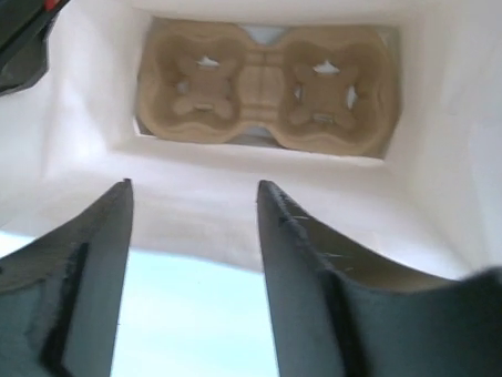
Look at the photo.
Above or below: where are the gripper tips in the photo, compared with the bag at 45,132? below
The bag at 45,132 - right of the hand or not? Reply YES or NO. NO
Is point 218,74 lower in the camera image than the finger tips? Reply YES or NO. NO
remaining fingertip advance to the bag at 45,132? 8.3 centimetres
